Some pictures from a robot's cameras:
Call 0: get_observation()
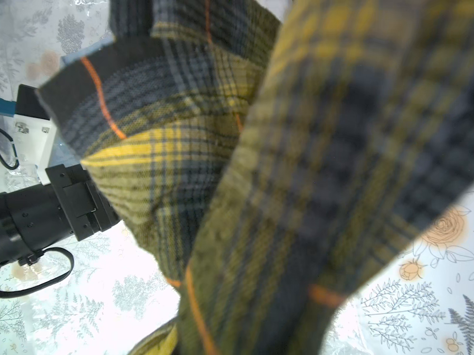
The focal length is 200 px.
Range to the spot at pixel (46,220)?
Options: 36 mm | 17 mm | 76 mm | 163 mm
163 mm

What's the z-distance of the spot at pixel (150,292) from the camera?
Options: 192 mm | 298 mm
298 mm

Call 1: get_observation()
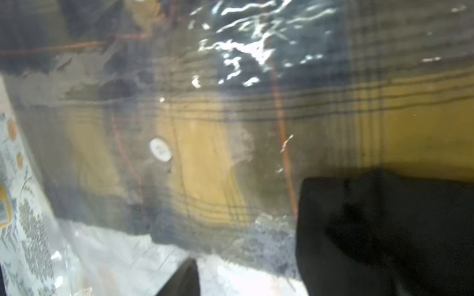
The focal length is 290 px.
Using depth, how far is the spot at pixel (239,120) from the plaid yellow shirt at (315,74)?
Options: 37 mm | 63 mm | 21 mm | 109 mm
37 mm

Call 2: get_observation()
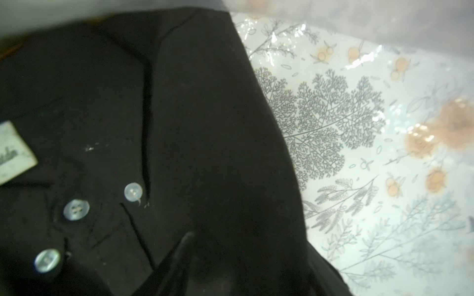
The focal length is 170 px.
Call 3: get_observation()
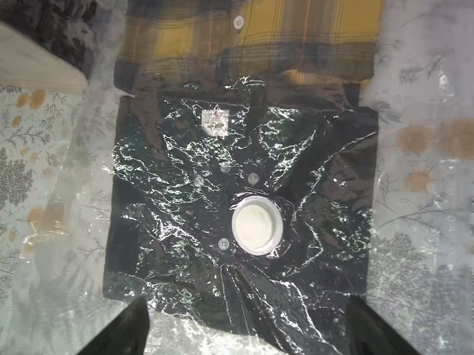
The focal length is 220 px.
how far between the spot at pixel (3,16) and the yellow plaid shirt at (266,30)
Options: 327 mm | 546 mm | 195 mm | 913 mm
327 mm

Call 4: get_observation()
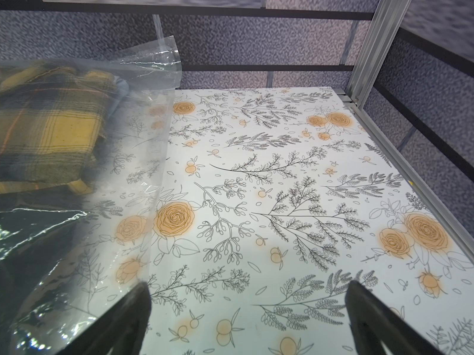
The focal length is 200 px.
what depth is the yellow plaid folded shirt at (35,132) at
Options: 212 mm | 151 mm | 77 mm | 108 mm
212 mm

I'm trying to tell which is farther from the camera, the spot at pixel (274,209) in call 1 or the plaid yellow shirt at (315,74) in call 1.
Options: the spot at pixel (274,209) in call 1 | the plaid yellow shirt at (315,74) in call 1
the spot at pixel (274,209) in call 1

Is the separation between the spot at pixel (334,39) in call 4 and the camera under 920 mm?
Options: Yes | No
Yes

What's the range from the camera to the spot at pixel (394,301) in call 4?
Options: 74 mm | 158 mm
158 mm

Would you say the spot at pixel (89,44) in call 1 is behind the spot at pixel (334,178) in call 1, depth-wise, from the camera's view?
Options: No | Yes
Yes

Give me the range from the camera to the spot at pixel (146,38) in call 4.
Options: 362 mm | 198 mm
362 mm

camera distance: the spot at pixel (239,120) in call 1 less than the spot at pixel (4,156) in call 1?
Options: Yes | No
Yes

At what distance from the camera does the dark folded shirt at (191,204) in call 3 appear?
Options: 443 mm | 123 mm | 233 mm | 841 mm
233 mm

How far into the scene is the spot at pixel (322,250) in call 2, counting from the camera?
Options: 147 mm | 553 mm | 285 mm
147 mm

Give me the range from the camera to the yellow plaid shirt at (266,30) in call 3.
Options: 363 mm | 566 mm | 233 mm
233 mm

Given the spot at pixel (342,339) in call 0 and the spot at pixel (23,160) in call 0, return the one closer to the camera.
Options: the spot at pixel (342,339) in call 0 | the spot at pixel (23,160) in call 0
the spot at pixel (342,339) in call 0

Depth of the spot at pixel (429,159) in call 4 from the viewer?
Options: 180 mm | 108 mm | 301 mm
301 mm

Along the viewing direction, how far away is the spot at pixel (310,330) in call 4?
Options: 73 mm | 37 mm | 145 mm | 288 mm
145 mm

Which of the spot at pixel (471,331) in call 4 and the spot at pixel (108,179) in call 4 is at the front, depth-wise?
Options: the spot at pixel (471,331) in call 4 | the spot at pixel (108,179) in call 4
the spot at pixel (471,331) in call 4

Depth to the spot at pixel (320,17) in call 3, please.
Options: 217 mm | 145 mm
217 mm

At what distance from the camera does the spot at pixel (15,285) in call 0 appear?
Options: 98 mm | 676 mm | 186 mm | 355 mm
355 mm

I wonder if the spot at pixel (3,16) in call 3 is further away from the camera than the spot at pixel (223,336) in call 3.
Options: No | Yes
Yes

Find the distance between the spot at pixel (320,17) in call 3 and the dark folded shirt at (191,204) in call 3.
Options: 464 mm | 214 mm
214 mm

